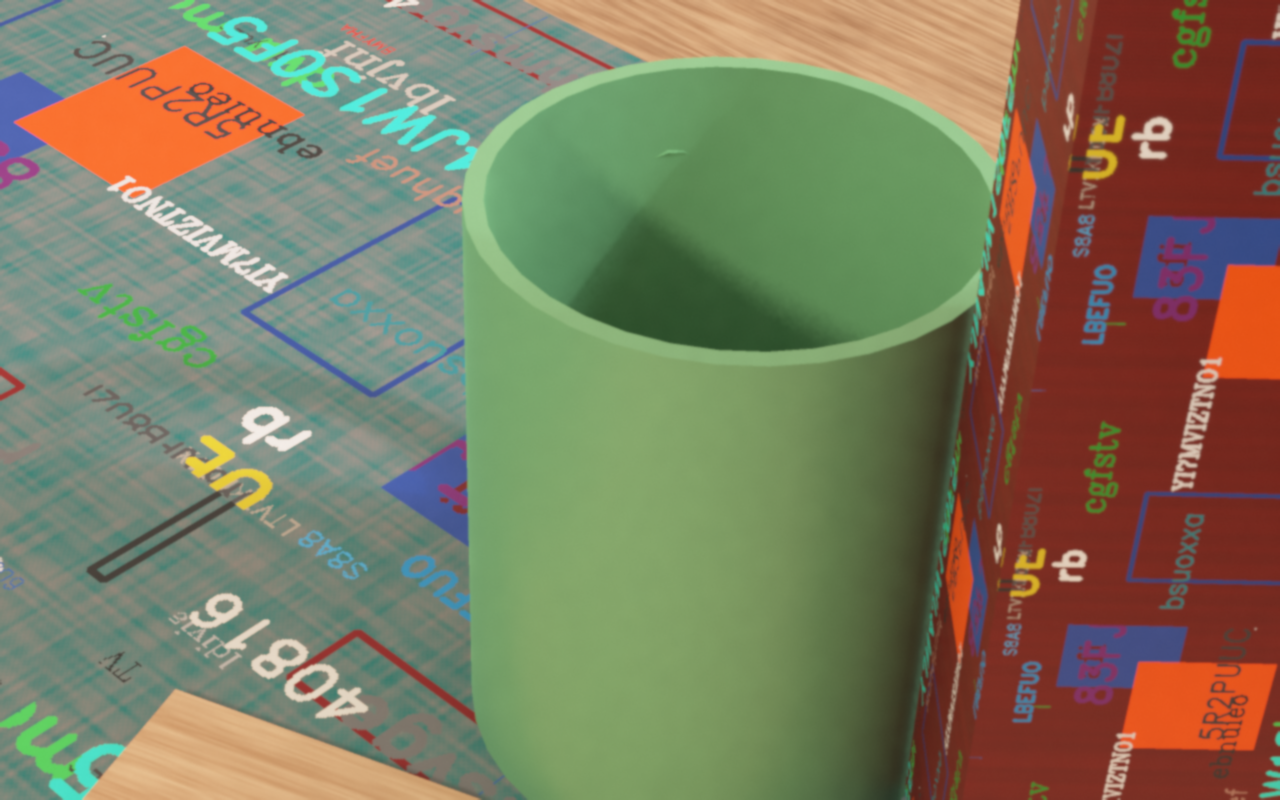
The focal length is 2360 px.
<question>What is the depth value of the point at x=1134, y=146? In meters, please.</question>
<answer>Approximately 0.249 m.</answer>
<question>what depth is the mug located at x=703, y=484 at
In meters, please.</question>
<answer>That's 0.312 m.</answer>
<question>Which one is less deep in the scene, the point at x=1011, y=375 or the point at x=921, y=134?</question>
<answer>The point at x=1011, y=375 is in front.</answer>
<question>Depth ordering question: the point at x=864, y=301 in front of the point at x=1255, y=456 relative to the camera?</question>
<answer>No</answer>
